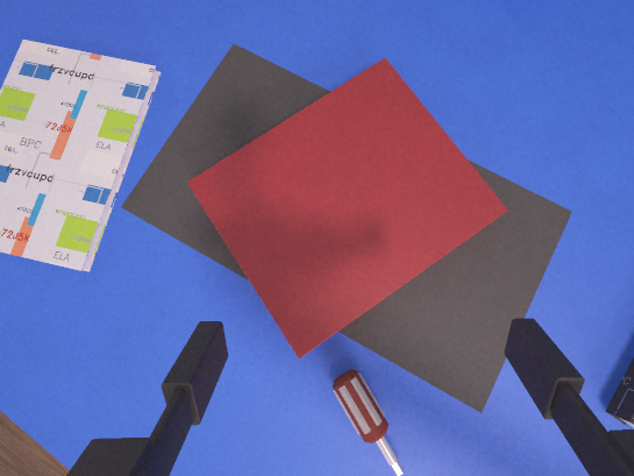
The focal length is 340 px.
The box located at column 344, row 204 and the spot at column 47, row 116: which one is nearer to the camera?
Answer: the box located at column 344, row 204
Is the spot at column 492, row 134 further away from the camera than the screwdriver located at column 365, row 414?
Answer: yes
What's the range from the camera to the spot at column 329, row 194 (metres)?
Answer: approx. 0.296 metres
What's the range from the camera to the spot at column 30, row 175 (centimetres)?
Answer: approx. 35.7 centimetres
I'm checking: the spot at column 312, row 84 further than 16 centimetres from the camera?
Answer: yes
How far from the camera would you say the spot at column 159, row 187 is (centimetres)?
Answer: approx. 35.1 centimetres
